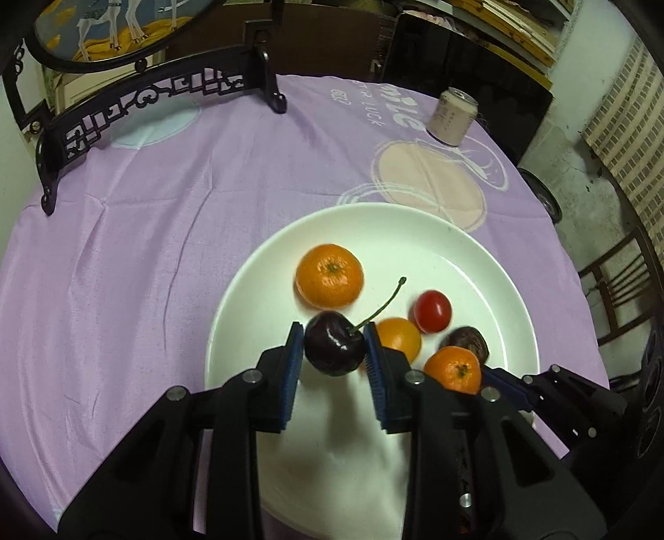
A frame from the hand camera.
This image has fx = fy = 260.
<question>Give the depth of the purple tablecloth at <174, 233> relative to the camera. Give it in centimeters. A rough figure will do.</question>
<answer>Depth: 19 centimeters.</answer>
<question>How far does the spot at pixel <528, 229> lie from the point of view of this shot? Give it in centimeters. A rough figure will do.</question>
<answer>29 centimeters or so.</answer>
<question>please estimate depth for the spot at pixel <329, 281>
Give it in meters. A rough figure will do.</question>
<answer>0.16 meters from the camera.</answer>
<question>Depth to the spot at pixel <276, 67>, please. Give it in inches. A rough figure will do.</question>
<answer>Estimated at 29 inches.</answer>
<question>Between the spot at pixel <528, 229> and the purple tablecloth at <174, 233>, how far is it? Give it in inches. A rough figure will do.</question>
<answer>17 inches</answer>
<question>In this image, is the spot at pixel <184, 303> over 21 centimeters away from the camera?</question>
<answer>No</answer>
